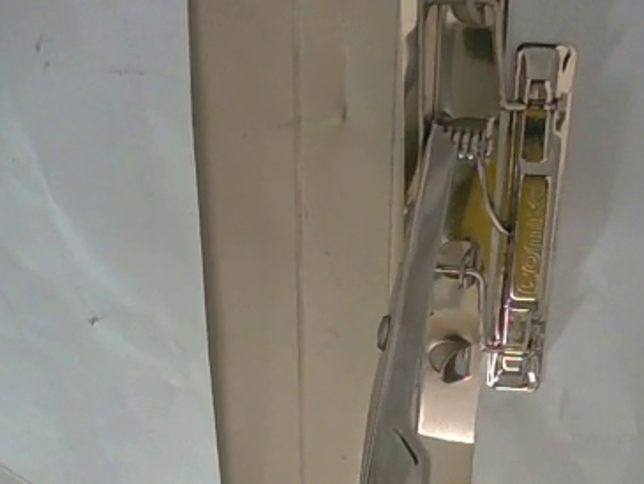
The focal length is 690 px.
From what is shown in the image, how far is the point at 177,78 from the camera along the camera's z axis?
0.453ft

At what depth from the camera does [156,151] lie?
0.144 metres

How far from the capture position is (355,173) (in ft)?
0.452

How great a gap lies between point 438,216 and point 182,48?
0.059m

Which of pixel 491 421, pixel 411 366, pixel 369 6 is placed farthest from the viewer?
pixel 491 421

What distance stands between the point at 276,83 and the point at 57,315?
0.240 feet

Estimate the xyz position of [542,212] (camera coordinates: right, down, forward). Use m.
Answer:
(0.043, -0.006, 0.130)

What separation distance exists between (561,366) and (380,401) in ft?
0.190

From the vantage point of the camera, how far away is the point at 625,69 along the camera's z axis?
12.2cm

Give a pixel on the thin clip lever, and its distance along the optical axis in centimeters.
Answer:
(411, 331), 11.0 centimeters

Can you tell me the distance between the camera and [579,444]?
149 millimetres

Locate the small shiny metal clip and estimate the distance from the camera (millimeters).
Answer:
(505,242), 133 millimeters

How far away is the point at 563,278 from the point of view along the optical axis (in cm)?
13.7

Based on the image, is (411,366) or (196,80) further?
(196,80)

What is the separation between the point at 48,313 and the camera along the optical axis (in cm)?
16.1

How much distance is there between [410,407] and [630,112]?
0.229ft

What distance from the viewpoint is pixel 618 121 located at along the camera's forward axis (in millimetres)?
125

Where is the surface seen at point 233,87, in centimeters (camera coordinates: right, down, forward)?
(-1.7, -3.0, 13.7)

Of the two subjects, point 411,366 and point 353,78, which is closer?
point 411,366
